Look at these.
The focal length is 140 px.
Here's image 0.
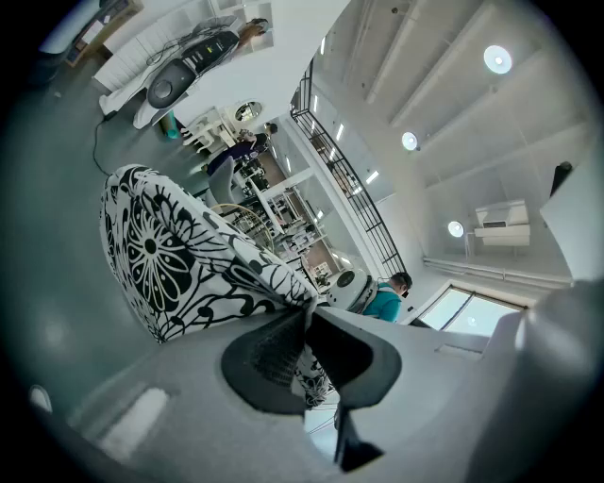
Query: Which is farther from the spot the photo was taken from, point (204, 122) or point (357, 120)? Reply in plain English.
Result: point (357, 120)
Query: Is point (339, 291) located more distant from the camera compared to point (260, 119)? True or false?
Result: False.
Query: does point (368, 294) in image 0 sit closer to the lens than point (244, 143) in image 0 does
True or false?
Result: True.
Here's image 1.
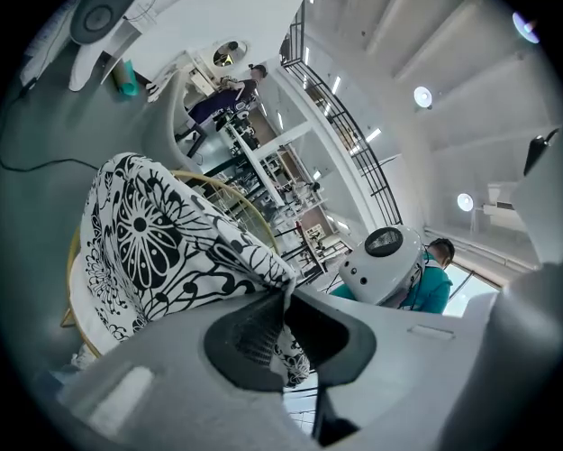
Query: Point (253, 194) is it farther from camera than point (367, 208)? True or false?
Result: False.
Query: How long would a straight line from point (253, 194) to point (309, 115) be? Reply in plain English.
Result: Roughly 11.5 feet.
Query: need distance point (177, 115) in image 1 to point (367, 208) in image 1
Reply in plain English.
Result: About 13.4 feet.
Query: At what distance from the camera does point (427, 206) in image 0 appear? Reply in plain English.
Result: Point (427, 206) in image 0 sits about 14.4 feet away.
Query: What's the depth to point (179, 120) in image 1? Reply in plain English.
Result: Estimated at 1.5 feet.
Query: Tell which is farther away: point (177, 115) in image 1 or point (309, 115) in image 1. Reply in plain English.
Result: That would be point (309, 115) in image 1.
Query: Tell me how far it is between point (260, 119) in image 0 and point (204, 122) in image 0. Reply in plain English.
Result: Approximately 3.8 feet.
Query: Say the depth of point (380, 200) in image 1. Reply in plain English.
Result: It's roughly 11.5 feet from the lens.
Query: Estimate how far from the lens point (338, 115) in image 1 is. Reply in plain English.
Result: The depth is 10.4 feet.
